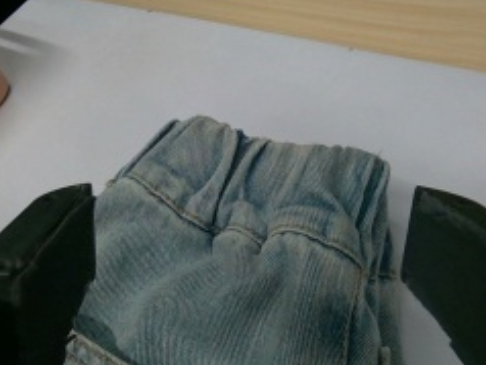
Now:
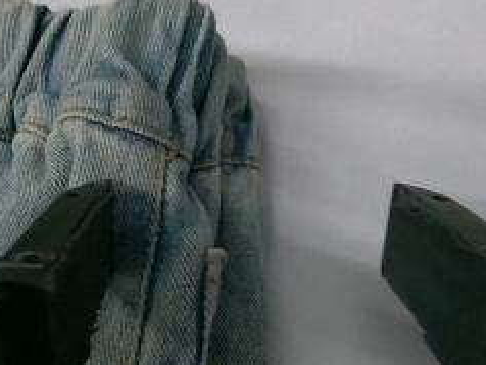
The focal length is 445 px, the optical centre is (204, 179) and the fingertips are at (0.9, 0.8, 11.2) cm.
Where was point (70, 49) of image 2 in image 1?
[272, 173]
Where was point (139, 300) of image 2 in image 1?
out of view
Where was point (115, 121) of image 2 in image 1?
[329, 241]
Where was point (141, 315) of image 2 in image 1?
out of view
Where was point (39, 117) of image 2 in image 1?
[250, 222]
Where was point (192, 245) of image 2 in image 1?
[371, 343]
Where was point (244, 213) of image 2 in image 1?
[390, 316]
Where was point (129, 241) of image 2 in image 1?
[329, 333]
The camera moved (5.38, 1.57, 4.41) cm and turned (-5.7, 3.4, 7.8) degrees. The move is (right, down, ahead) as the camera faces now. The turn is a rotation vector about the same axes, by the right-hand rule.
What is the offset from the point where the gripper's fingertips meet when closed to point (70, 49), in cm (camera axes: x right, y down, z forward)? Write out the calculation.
Same point in image 1: (272, 173)
Lens distortion: small
Corrected for the turn = (272, 173) rotated by (5.7, -3.4, -7.8) degrees = (241, 121)
Disparity in x = 241 - 70 = 171 px
Pixels from centre = 241 - 204 = 37 px
Depth = (focal length × move right - pixels from centre × move ahead) / disparity = (445 × 5.38 - 37 × 4.41) / 171 = (2394.1 - 163.17) / 171 = 2230.93 / 171 = 13.0 cm
Right of the camera = (x - centre x) × depth / focal length = (70 - 204) × 13.0 / 445 = -3.9 cm
Down from the camera = (y - centre y) × depth / focal length = (49 - 179) × 13.0 / 445 = -3.8 cm
Offset = (right, down, depth) - fingertips = (-3.9, -3.8, 13.0) - (0.9, 0.8, 11.2) = (-4.8, -4.6, 1.8) cm
Is that point where the fingertips would close? no
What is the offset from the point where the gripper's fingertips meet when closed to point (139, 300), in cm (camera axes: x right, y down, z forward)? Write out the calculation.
Same point in image 1: out of view, so can't triangulate
Estimated depth ≈ 9.7 cm
Right of the camera = (x - centre x) × depth / focal length = (139 - 204) × 9.7 / 445 = -1.4 cm
Down from the camera = (y - centre y) × depth / focal length = (300 - 179) × 9.7 / 445 = 2.6 cm
Offset = (right, down, depth) - fingertips = (-1.4, 2.6, 9.7) - (0.9, 0.8, 11.2) = (-2.3, 1.8, -1.5) cm
Is that point where the fingertips would close? maybe
